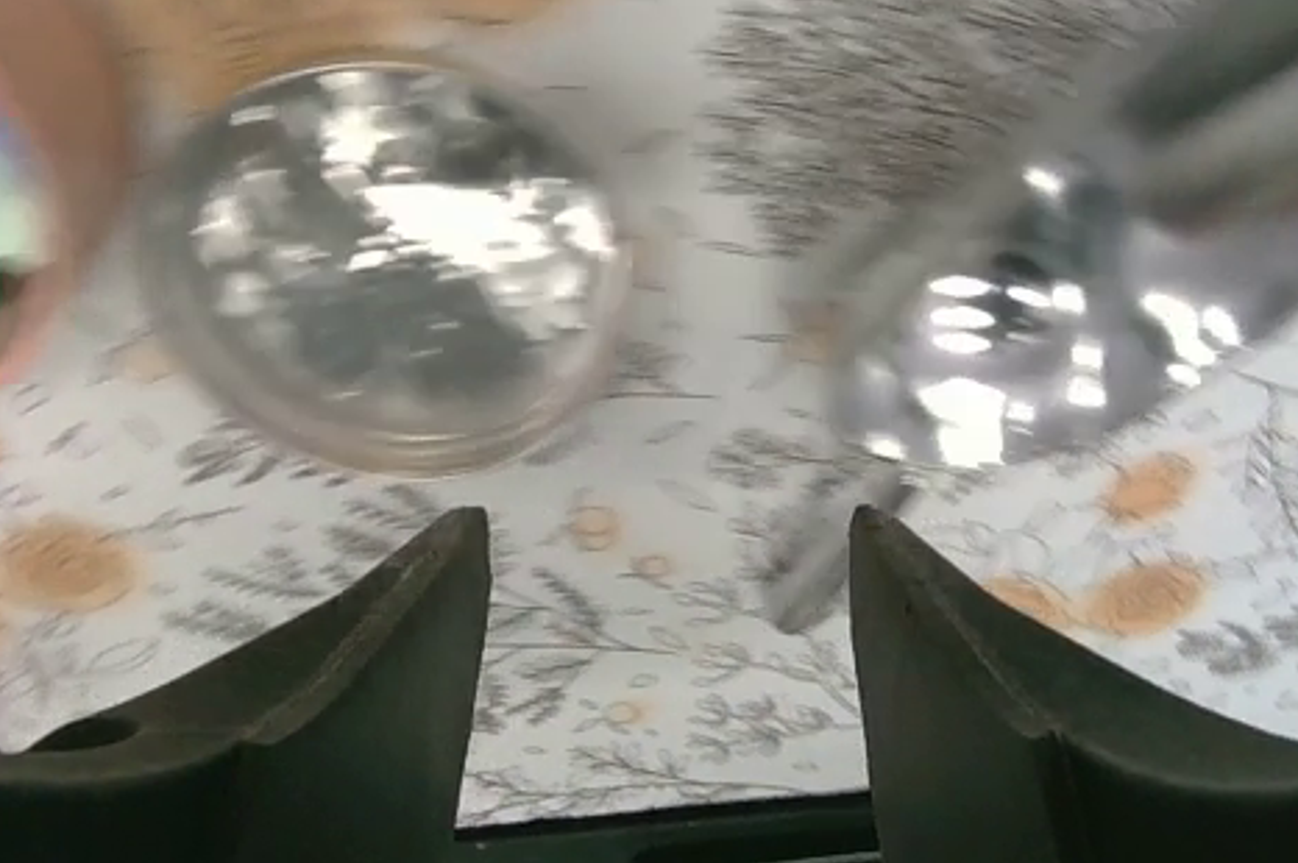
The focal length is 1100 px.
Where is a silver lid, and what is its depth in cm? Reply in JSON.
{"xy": [382, 260], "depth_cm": 20.5}
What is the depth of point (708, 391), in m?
0.23
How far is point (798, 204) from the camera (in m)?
0.20
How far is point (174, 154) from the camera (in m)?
0.19
